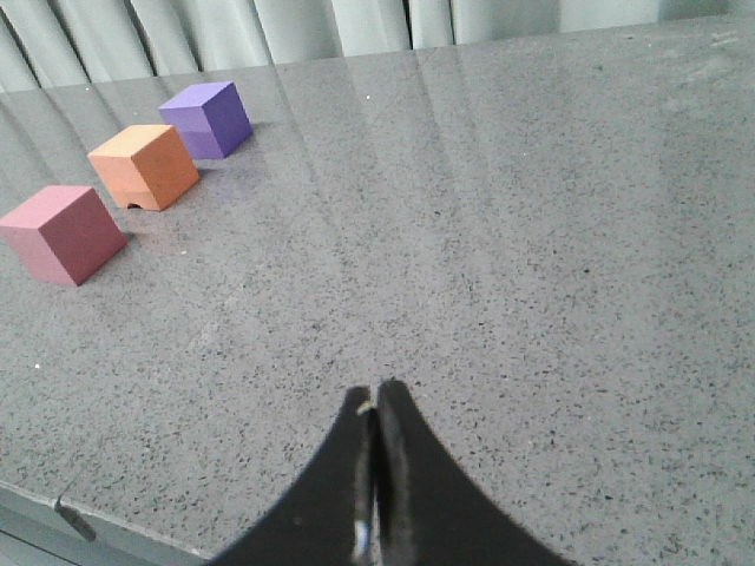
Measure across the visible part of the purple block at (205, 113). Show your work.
True size ~ 8.1 cm
Opposite edges: (187, 86), (232, 151)
Size in pixels = sqrt((232 - 187)**2 + (151 - 86)**2) = 79 px
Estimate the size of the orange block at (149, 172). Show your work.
True size ~ 8.3 cm
Opposite edges: (123, 129), (169, 205)
Size in pixels = sqrt((169 - 123)**2 + (205 - 129)**2) = 89 px
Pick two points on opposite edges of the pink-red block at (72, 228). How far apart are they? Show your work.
True size ~ 7.9 cm
Opposite edges: (23, 263), (104, 207)
Size in pixels = sqrt((104 - 23)**2 + (263 - 207)**2) = 98 px
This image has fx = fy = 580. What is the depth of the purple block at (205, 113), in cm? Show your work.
Distance from the camera = focal length * true size / size in pixels = 580 * 8.1 / 79 = 59.5 cm
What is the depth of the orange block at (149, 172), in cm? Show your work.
Distance from the camera = focal length * true size / size in pixels = 580 * 8.3 / 89 = 54.1 cm
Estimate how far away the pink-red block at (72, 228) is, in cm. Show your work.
Distance from the camera = focal length * true size / size in pixels = 580 * 7.9 / 98 = 46.8 cm
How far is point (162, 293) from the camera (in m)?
0.44
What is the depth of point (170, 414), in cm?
33.6
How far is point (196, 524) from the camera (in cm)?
27.7
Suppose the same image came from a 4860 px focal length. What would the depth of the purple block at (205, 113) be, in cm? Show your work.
Distance from the camera = focal length * true size / size in pixels = 4860 * 8.1 / 79 = 498.3 cm
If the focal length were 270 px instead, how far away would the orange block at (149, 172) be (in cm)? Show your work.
Distance from the camera = focal length * true size / size in pixels = 270 * 8.3 / 89 = 25.2 cm
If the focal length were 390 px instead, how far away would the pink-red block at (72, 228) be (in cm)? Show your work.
Distance from the camera = focal length * true size / size in pixels = 390 * 7.9 / 98 = 31.4 cm
